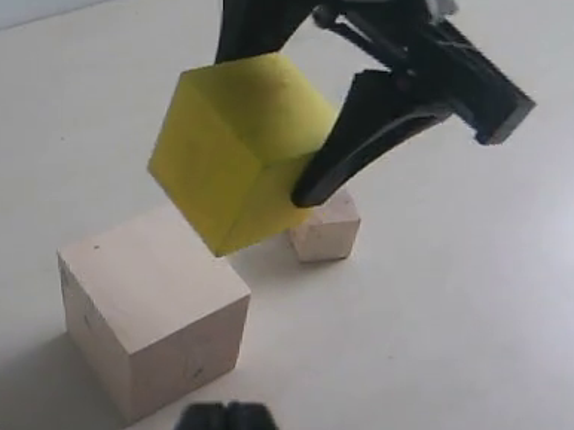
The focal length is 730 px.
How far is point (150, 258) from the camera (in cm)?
40.7
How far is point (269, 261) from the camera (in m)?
0.522
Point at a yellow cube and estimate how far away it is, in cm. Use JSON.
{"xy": [249, 121], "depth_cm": 28.1}
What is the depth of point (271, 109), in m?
0.289
